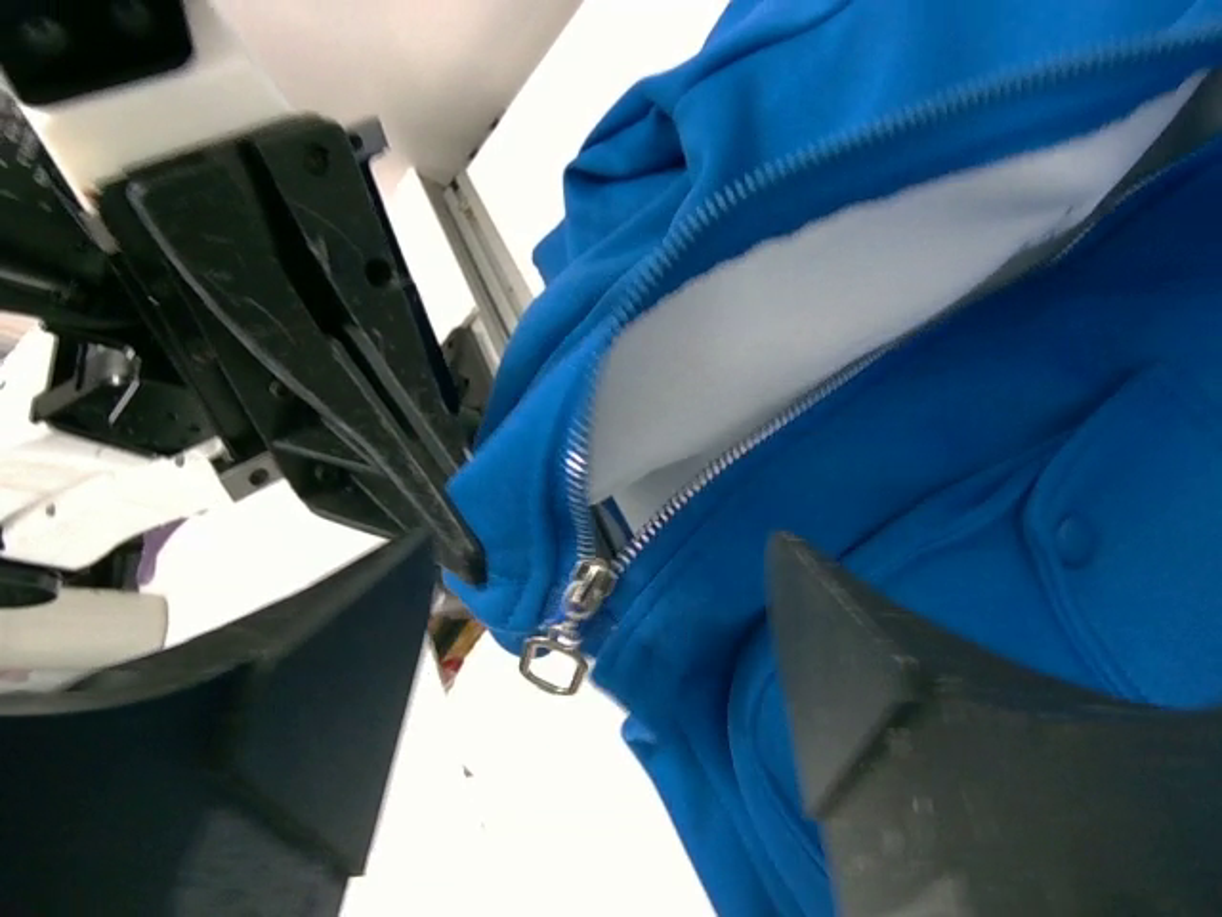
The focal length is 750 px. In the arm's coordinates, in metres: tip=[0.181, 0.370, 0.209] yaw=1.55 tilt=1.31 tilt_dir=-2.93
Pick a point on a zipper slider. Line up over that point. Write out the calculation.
Zipper slider: pixel (592, 583)
Spot straight below the gripper: (908, 626)
Offset right in the picture ≈ -0.024 m
Offset up in the picture ≈ 0.000 m
Picture right, in the arm's axes = (cos(yaw), sin(yaw)) = (cos(1.55), sin(1.55)) = (0.021, 1.000)
Picture up, in the arm's axes = (-sin(yaw), cos(yaw)) = (-1.000, 0.021)
Move = offset right × picture right + offset up × picture up = -0.024 × (0.021, 1.000) + 0.000 × (-1.000, 0.021) = (-0.001, -0.024) m
New position = tip + move = (0.181, 0.370) + (-0.001, -0.024) = (0.180, 0.346) m
Distance to move = √((-0.001)² + (-0.024)²) = 0.024 m
Lined up to begin with (within 0.02 m)? 0.024 ≥ 0.02, so no
